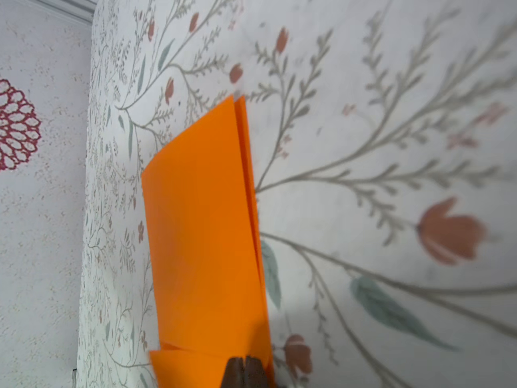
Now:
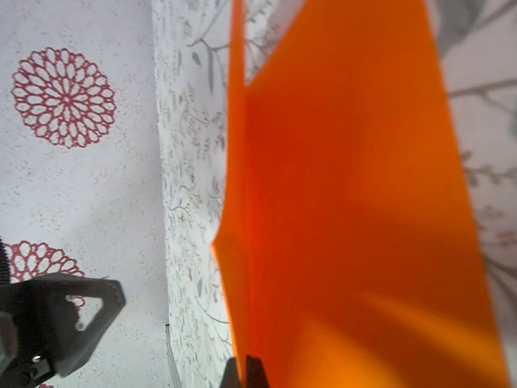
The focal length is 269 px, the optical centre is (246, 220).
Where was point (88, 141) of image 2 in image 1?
[3, 167]
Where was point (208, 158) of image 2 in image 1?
[123, 211]
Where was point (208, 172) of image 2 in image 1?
[122, 223]
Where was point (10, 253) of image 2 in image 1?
out of view
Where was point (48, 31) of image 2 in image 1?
out of view
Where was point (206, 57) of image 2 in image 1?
[128, 126]
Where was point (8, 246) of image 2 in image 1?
out of view
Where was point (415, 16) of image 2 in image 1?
[226, 175]
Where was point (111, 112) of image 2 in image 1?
[35, 140]
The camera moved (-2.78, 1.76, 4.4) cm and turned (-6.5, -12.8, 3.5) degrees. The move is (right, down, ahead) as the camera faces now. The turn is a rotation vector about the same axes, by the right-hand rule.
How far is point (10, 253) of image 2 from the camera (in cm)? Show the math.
In image 1: out of view, so can't triangulate
Depth ≈ 52.1 cm
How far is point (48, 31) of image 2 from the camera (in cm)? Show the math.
In image 1: out of view, so can't triangulate
Depth ≈ 48.9 cm
